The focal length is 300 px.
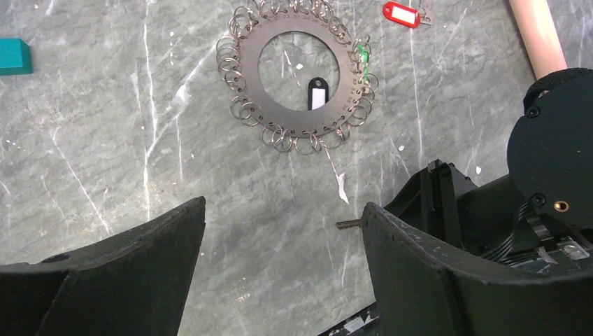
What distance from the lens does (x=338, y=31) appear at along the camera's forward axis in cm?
32.6

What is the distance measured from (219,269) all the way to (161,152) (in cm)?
11.9

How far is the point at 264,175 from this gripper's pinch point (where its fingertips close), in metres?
0.148

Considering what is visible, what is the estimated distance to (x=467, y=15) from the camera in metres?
0.384

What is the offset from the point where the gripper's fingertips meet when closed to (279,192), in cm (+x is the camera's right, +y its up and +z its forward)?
(-1.0, -0.4, 14.7)

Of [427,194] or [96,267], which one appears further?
[427,194]

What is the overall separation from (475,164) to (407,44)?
0.540 feet

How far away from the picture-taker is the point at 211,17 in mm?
300

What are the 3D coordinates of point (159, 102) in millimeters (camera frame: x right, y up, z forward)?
(-127, 62, 279)

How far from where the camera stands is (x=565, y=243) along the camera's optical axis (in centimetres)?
16.6

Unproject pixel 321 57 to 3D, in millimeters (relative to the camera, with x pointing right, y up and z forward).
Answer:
(28, 121, 325)

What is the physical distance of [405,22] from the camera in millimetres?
355

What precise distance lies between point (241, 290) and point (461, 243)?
190 mm

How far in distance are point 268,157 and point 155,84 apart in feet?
0.412

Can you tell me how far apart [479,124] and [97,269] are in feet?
1.350

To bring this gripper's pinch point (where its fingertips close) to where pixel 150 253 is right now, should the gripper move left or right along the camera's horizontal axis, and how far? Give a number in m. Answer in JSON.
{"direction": "left", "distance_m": 0.039}

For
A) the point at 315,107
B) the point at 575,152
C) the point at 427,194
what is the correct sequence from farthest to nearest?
the point at 315,107
the point at 427,194
the point at 575,152

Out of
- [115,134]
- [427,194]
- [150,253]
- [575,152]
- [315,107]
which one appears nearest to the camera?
[150,253]

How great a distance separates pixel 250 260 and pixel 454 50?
1.134 feet

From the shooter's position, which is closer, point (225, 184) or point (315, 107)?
point (225, 184)

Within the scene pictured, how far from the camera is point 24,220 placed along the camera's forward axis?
0.242 meters

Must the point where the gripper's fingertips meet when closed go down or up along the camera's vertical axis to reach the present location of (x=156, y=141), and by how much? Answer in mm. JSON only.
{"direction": "up", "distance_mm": 43}

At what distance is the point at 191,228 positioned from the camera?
0.130 meters

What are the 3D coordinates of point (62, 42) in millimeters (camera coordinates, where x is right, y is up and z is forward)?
(-206, 113, 264)

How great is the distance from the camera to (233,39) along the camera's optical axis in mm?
303

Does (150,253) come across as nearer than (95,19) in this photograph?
Yes

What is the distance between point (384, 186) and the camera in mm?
326
